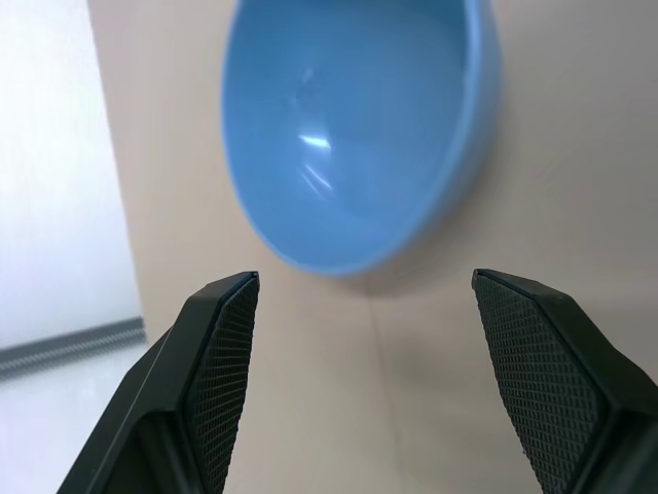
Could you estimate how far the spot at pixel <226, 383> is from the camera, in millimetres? 75
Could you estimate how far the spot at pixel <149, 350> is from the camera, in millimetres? 68
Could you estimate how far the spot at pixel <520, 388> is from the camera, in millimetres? 81
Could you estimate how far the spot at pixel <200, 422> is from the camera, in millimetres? 64
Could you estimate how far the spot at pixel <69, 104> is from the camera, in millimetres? 647
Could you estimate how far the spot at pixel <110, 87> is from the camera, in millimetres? 585
